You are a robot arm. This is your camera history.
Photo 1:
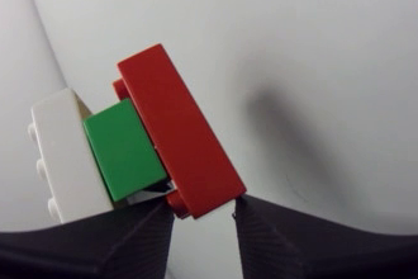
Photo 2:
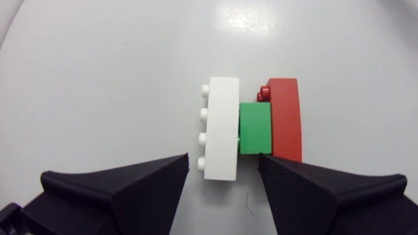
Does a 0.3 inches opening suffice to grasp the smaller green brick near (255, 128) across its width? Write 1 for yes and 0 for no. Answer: 0
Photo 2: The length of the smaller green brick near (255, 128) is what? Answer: Somewhere around 1.2 inches.
